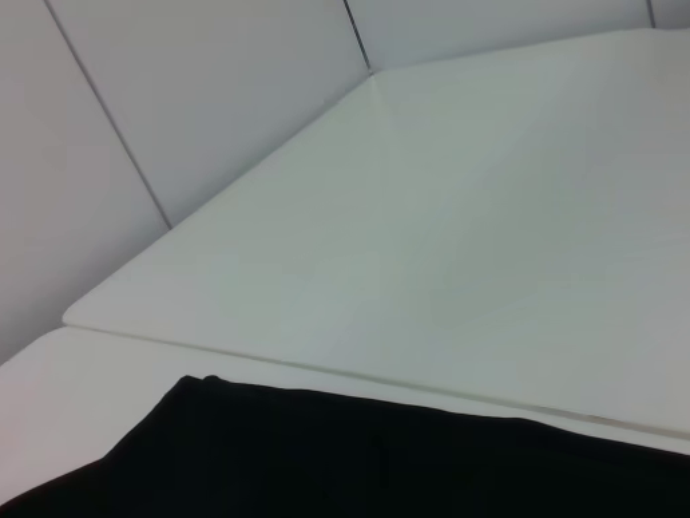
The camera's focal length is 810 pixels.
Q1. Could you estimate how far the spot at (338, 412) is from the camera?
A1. I'd estimate 510 mm.

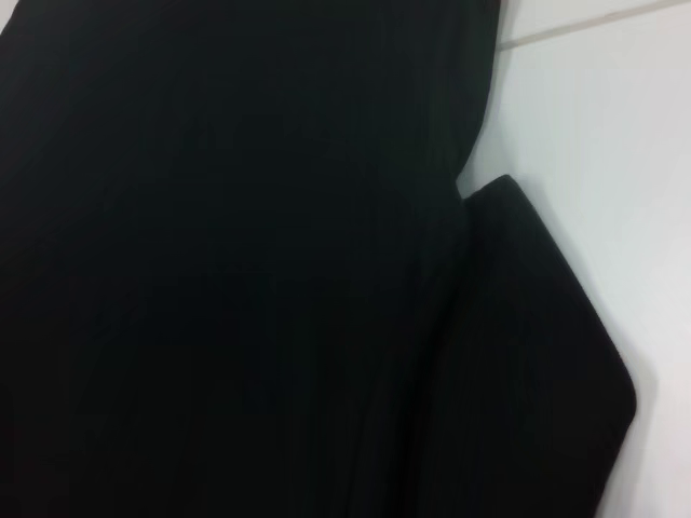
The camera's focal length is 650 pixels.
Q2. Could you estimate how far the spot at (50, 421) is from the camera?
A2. I'd estimate 357 mm.

